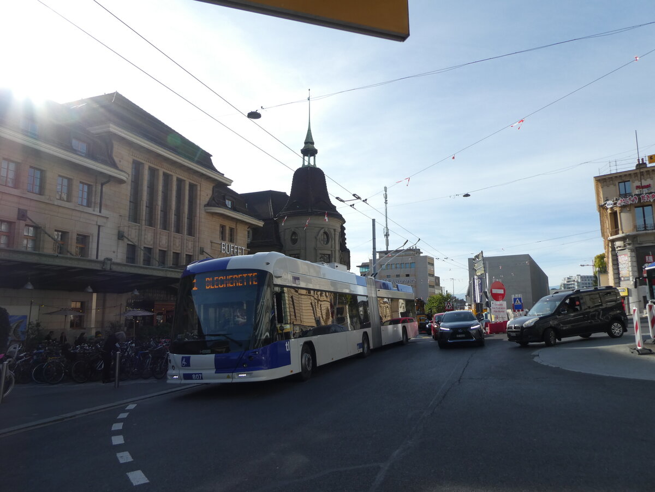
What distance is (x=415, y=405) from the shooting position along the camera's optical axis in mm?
7961

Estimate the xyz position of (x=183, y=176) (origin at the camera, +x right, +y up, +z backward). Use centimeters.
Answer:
(-1057, 510, -3534)

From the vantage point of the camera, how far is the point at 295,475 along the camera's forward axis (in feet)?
15.8

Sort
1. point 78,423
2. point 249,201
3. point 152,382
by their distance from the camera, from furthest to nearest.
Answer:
1. point 249,201
2. point 152,382
3. point 78,423

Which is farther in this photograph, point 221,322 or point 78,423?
point 221,322

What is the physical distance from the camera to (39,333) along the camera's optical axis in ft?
68.4

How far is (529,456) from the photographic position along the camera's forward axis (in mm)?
5016

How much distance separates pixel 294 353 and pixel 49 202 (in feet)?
61.0

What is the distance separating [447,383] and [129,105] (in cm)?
2954

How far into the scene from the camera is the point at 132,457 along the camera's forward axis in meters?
5.85

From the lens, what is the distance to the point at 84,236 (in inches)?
1039

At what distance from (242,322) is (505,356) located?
9.10 meters

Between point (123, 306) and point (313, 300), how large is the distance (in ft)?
61.0

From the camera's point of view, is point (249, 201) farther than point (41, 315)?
Yes

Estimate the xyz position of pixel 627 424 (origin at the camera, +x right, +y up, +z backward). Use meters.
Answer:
(3.86, -2.29, -6.20)

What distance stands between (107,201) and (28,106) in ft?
20.1

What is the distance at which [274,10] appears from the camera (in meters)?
3.90

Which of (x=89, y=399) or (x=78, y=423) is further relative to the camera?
(x=89, y=399)

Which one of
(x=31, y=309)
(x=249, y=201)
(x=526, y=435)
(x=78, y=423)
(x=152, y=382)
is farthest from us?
(x=249, y=201)

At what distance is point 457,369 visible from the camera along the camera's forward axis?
41.0 feet

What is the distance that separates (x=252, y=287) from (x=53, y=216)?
59.4ft

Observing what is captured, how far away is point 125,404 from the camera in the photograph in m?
10.3

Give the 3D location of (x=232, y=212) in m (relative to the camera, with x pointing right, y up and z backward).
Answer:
(-7.79, 2.75, -39.47)
